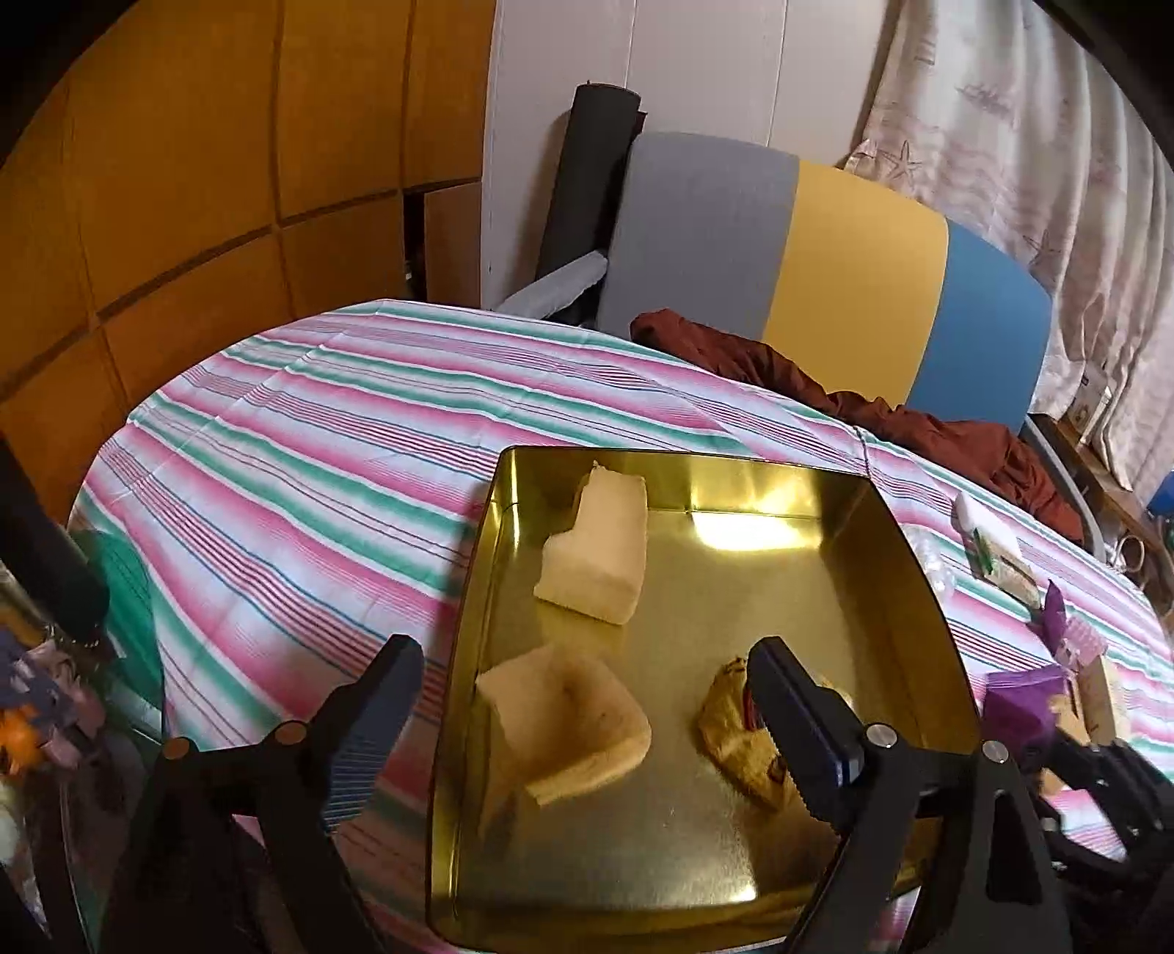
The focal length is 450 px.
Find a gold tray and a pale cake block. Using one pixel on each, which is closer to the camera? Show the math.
Gold tray: pixel (666, 859), depth ~ 16.4 cm
Pale cake block: pixel (593, 564), depth ~ 23.6 cm
Comparison: 16.4 < 23.6
Closer: gold tray
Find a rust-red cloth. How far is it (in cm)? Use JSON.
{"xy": [947, 442], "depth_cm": 44.9}
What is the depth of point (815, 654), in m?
0.249
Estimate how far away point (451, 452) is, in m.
0.364
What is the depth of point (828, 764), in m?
0.067
